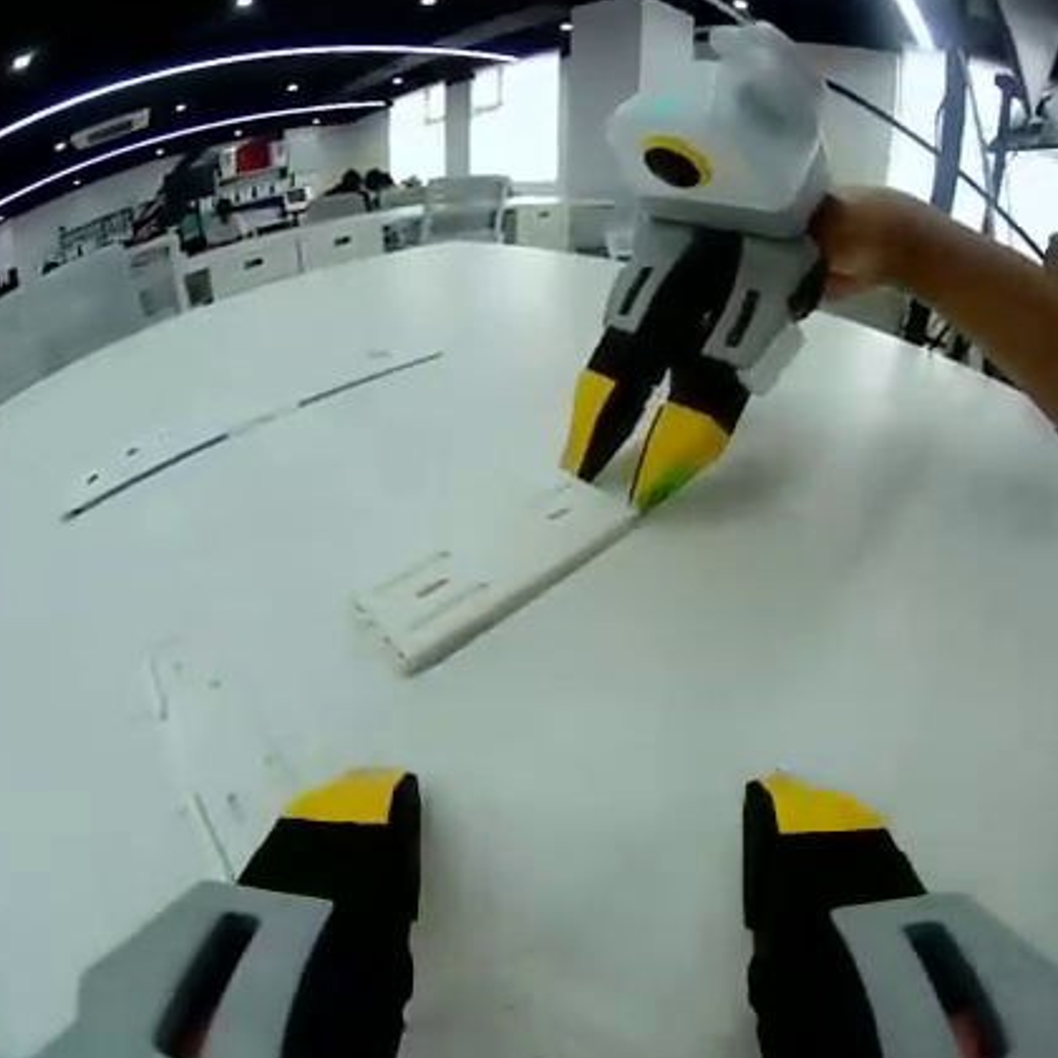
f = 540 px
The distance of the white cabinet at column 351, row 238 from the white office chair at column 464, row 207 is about 55.2 centimetres.
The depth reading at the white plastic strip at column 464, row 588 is 18.2 centimetres.
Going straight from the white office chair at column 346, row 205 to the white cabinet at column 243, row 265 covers 193.3 centimetres.
